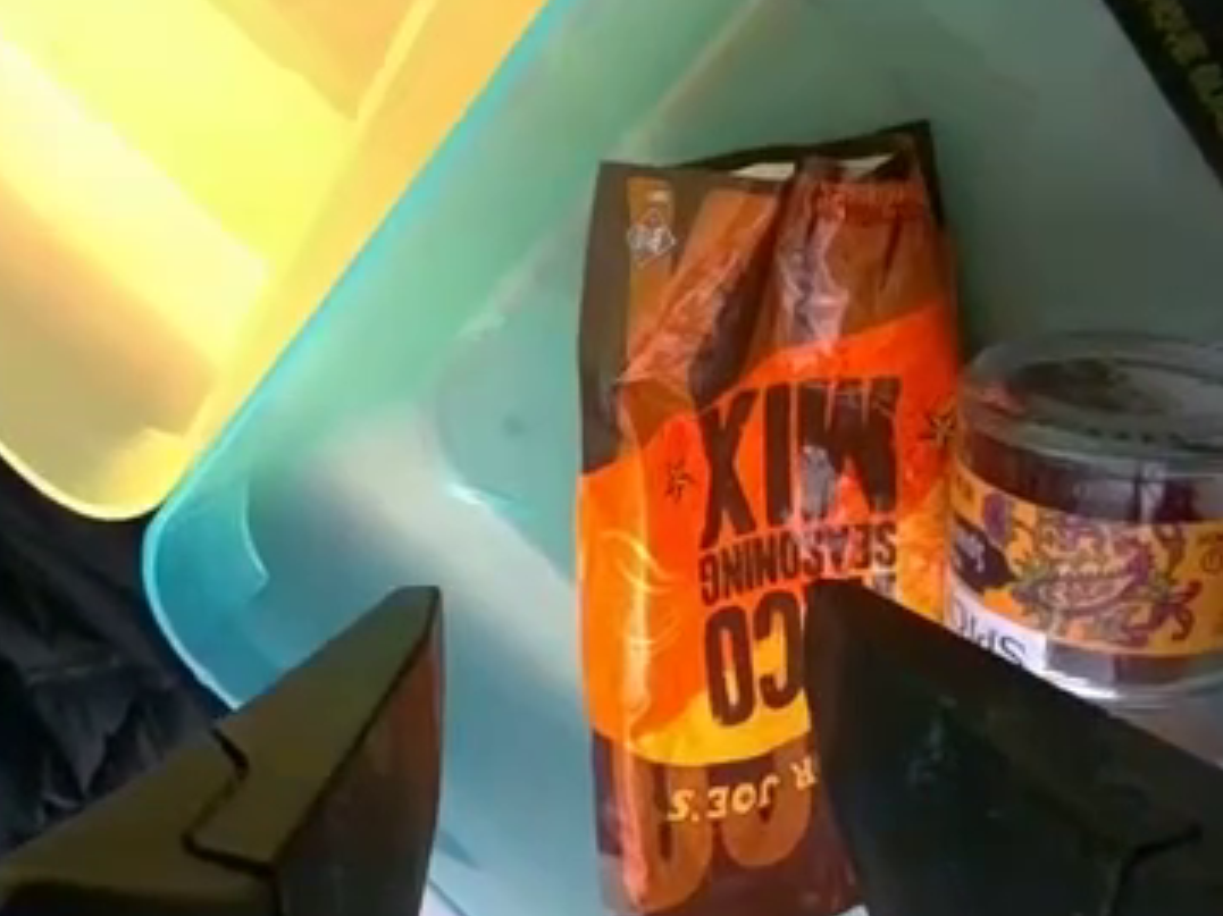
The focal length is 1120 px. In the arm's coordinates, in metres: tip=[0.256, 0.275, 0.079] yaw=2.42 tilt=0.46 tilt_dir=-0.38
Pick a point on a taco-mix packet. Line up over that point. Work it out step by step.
Taco-mix packet: pixel (771, 532)
Going straight down, the gripper lands at: (751, 478)
Offset right in the picture ≈ 0.003 m
Offset up in the picture ≈ -0.008 m
Picture right, in the arm's axes = (cos(yaw), sin(yaw)) = (cos(2.42), sin(2.42)) = (-0.751, 0.661)
Picture up, in the arm's axes = (-sin(yaw), cos(yaw)) = (-0.661, -0.751)
Move = offset right · picture right + offset up · picture up = 0.003 · (-0.751, 0.661) + (-0.008) · (-0.661, -0.751) = (0.003, 0.008) m
New position = tip + move = (0.256, 0.275) + (0.003, 0.008) = (0.259, 0.283) m
Distance to move = √(0.003² + 0.008²) = 0.009 m
Already lined up (within 0.02 m)? 0.009 < 0.02, so yes
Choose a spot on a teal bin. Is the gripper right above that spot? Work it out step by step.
Teal bin: pixel (352, 546)
Going straight down, the gripper lands at: (751, 478)
Offset right in the picture ≈ -0.089 m
Offset up in the picture ≈ -0.057 m
Picture right, in the arm's axes = (cos(yaw), sin(yaw)) = (cos(2.42), sin(2.42)) = (-0.751, 0.661)
Picture up, in the arm's axes = (-sin(yaw), cos(yaw)) = (-0.661, -0.751)
Move = offset right · picture right + offset up · picture up = -0.089 · (-0.751, 0.661) + (-0.057) · (-0.661, -0.751) = (0.105, -0.016) m
New position = tip + move = (0.256, 0.275) + (0.105, -0.016) = (0.361, 0.259) m
Distance to move = √(0.105² + (-0.016)²) = 0.106 m
Lined up (within 0.02 m)? 0.106 ≥ 0.02, so no
